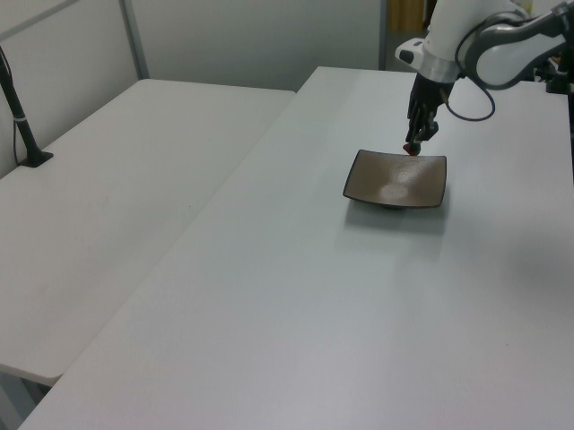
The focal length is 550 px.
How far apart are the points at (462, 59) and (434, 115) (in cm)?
12.3
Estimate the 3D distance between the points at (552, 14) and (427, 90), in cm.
26.9
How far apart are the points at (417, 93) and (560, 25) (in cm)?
29.8
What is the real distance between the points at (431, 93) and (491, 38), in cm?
19.2
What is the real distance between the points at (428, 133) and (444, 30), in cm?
21.3
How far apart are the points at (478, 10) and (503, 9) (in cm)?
4.3
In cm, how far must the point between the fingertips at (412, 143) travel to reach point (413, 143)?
2.5
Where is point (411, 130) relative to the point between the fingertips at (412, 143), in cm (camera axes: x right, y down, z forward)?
-0.5, -2.7, -1.2
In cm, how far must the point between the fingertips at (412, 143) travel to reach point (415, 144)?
3.1
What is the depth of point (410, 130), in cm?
118.2
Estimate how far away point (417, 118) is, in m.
1.119
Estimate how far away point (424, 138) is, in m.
1.131
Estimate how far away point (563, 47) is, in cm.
85.1
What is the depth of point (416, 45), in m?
1.055
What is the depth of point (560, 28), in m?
0.833
